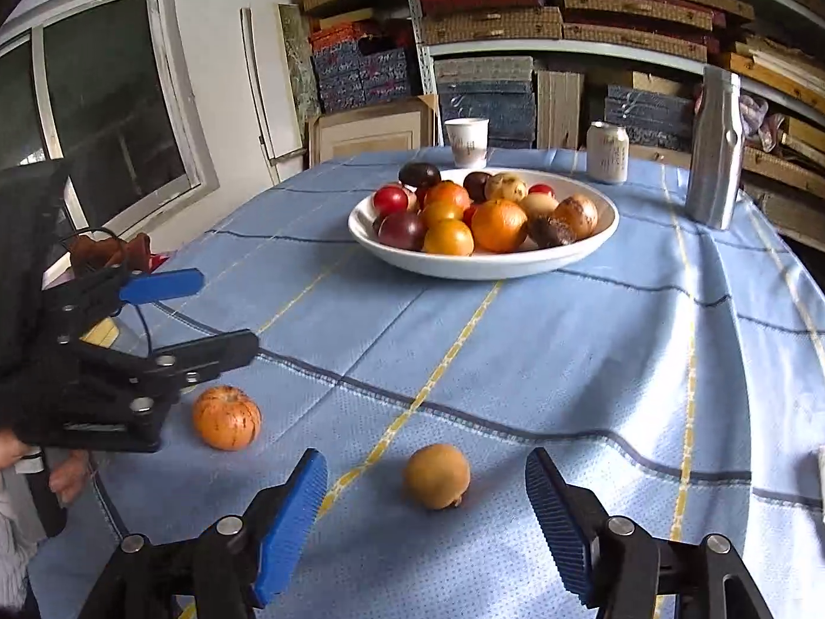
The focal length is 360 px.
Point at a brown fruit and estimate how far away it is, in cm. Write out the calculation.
Pixel: (437, 476)
Edge pixels: (403, 477), (470, 477)
Size in the image = 470 - 403 = 67 px
Physical size ≈ 2.8 cm
Depth = focal length · physical size / size in the image = 360 · 2.8 / 67 = 15.0 cm
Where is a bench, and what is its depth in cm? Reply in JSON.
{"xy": [543, 372], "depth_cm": 20.3}
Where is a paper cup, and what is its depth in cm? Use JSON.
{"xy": [466, 141], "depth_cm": 50.4}
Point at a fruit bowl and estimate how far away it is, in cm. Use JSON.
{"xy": [484, 263], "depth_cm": 23.2}
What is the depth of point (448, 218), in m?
0.270
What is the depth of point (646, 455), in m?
0.150
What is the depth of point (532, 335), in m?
0.227
